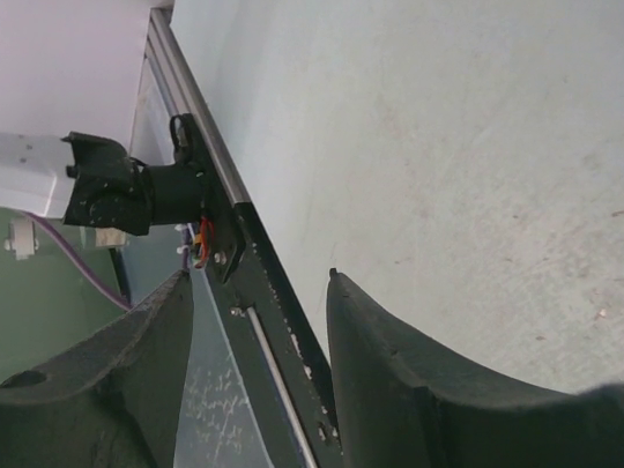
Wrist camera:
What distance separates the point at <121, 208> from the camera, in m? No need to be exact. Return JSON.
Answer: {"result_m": 0.45}
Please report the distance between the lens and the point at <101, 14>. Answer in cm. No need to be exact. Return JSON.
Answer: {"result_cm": 64}
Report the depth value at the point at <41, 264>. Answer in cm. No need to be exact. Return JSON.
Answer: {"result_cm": 92}
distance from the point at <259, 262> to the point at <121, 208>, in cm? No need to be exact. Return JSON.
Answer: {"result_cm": 14}
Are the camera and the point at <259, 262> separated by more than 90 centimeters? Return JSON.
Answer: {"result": false}
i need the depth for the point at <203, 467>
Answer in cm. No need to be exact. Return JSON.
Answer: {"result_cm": 62}
